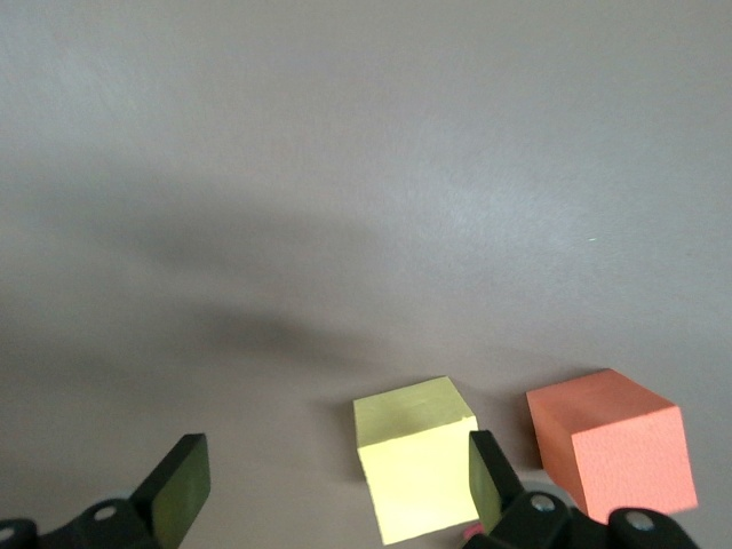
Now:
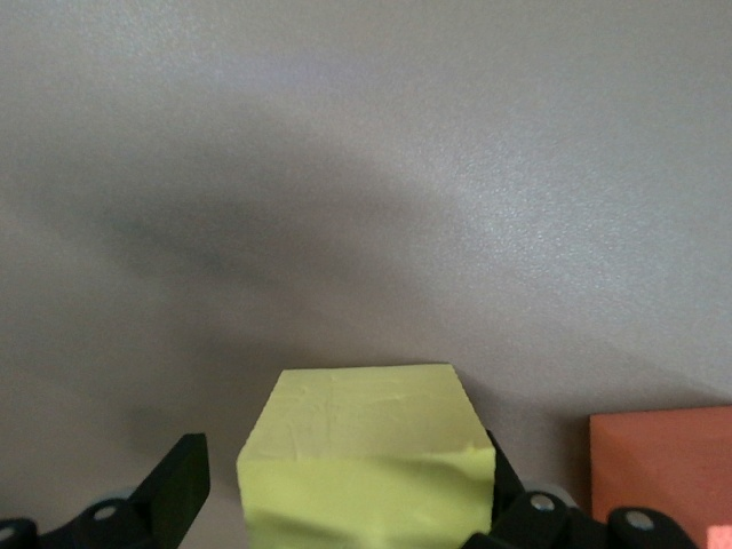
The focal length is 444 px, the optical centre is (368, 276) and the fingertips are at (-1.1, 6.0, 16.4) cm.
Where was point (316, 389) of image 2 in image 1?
[378, 407]
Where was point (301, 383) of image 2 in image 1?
[368, 405]
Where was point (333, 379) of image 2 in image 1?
[384, 399]
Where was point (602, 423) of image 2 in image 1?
[532, 396]
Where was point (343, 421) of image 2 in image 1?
[397, 420]
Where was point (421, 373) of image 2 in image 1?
[432, 384]
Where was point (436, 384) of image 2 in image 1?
[441, 389]
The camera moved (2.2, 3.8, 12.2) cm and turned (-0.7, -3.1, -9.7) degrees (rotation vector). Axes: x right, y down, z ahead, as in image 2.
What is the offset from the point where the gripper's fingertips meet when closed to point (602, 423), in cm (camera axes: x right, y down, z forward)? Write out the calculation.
Same point in image 1: (532, 396)
Lens distortion: small
Corrected for the turn = (532, 396) rotated by (0.7, 3.1, 9.7) degrees = (536, 421)
Disparity in x = 536 - 602 = -66 px
Pixels from centre = 536 - 368 = 168 px
Depth = (focal length * move right - pixels from centre * move ahead) / disparity = (444 * 2.2 - 168 * 12.2) / (-66) = (976.8 - 2049.6) / (-66) = -1072.8 / (-66) = 16.3 cm
Right of the camera = (x - centre x) * depth / focal length = (602 - 368) * 16.3 / 444 = 8.6 cm
Down from the camera = (y - centre y) * depth / focal length = (423 - 276) * 16.3 / 444 = 5.4 cm
Offset = (right, down, depth) - fingertips = (8.6, 5.4, 16.3) - (-1.1, 6.0, 16.4) = (9.7, -0.6, -0.1) cm
Is that point where the fingertips would close? no
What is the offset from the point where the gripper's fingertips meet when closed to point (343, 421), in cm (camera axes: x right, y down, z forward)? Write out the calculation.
Same point in image 1: (397, 420)
Lens distortion: small
Corrected for the turn = (397, 420) rotated by (0.7, 3.1, 9.7) degrees = (397, 419)
Disparity in x = 397 - 343 = 54 px
Pixels from centre = 397 - 368 = 29 px
Depth = (focal length * move right - pixels from centre * move ahead) / disparity = (444 * 2.2 - 29 * 12.2) / 54 = (976.8 - 353.8) / 54 = 623 / 54 = 11.5 cm
Right of the camera = (x - centre x) * depth / focal length = (343 - 368) * 11.5 / 444 = -0.6 cm
Down from the camera = (y - centre y) * depth / focal length = (421 - 276) * 11.5 / 444 = 3.8 cm
Offset = (right, down, depth) - fingertips = (-0.6, 3.8, 11.5) - (-1.1, 6.0, 16.4) = (0.5, -2.2, -4.9) cm
Is that point where the fingertips would close? no
